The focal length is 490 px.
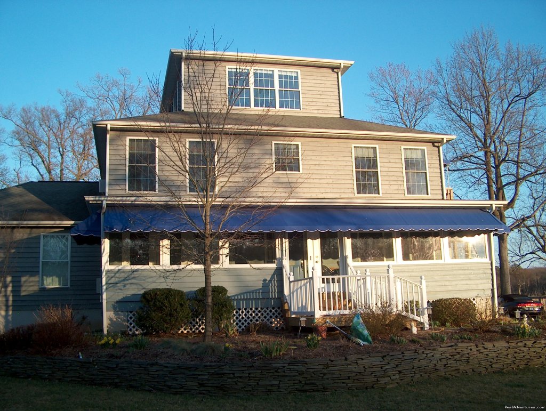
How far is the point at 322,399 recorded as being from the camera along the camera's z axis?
25.6 feet

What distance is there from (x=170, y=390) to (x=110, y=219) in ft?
18.6

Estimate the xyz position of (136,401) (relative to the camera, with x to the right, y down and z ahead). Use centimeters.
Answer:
(-208, 300, 752)

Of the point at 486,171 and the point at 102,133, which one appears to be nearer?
the point at 102,133

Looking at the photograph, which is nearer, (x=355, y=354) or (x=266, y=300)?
(x=355, y=354)

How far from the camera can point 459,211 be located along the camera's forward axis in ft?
49.6

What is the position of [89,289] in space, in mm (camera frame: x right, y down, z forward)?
(-5686, 2591, 15250)

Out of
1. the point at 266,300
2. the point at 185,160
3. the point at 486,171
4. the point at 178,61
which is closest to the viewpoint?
the point at 185,160

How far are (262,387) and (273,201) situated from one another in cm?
634

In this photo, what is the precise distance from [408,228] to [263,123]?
514 cm

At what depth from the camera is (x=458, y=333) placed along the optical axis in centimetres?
1144

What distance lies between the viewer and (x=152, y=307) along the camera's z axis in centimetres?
1169

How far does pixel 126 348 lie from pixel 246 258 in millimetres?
4954

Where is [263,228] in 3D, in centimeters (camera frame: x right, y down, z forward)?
(-26, 60, 1279)

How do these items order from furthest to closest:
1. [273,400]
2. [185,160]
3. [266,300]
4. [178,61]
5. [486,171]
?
[486,171] > [178,61] > [266,300] > [185,160] > [273,400]

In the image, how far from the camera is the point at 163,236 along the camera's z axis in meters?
13.2

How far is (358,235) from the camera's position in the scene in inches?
586

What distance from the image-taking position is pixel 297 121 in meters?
16.0

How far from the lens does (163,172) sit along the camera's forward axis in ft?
45.8

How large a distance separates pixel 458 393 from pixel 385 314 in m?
2.55

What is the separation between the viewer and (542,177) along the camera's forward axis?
89.7 ft

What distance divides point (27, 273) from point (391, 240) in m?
11.1

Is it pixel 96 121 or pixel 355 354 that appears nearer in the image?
pixel 355 354
